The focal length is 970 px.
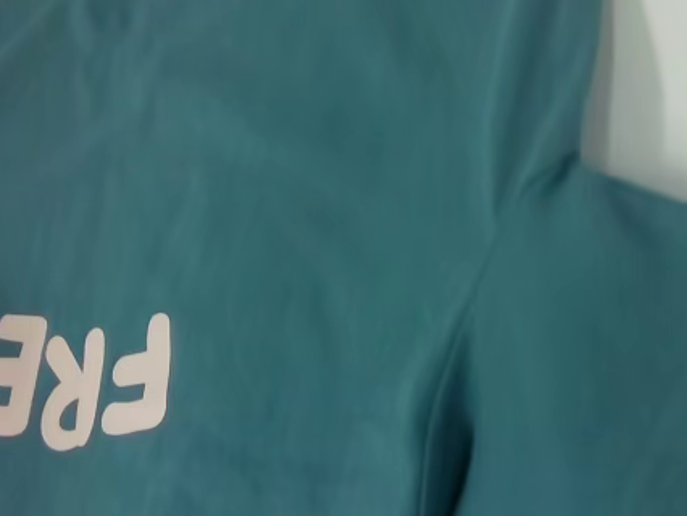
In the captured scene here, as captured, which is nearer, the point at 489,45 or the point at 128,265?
the point at 489,45

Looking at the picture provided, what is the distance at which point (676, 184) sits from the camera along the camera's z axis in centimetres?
30.2

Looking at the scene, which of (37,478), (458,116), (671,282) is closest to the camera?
(671,282)

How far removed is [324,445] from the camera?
0.322 metres

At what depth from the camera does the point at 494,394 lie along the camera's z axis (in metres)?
0.304

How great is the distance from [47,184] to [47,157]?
0.015 meters

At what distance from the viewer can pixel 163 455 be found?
0.375 metres

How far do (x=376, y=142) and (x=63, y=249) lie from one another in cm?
16.5

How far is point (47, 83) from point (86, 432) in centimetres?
18.3

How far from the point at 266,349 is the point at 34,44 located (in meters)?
0.237

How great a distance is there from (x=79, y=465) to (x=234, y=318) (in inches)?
3.62

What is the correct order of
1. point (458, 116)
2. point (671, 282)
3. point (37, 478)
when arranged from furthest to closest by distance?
point (37, 478)
point (458, 116)
point (671, 282)

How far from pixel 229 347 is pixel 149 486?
0.200 ft

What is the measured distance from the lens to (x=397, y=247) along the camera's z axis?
1.117 feet

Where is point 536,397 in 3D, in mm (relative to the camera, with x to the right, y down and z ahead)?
(59, 43, 297)

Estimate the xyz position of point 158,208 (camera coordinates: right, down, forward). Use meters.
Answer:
(-0.079, -0.021, 0.422)

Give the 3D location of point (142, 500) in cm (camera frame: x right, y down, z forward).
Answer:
(-7.6, 9.2, 37.4)

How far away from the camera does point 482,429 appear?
302 mm

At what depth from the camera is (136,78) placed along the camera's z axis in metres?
0.456

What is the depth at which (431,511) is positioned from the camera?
0.295 meters

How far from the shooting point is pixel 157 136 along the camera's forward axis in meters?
0.436

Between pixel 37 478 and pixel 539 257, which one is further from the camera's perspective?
pixel 37 478
